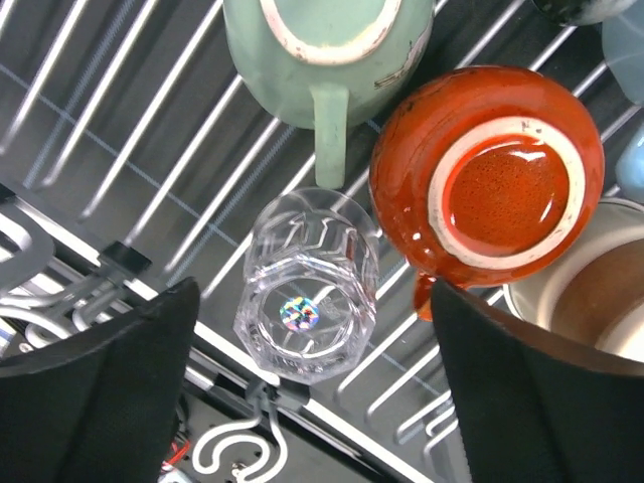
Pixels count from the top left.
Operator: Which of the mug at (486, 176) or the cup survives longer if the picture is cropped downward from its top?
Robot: The cup
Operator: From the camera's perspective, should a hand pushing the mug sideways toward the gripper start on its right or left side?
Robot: Right
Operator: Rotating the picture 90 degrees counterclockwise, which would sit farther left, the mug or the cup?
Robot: The mug
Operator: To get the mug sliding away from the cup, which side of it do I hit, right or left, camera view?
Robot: Left
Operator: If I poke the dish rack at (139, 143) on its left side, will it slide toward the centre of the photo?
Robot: Yes
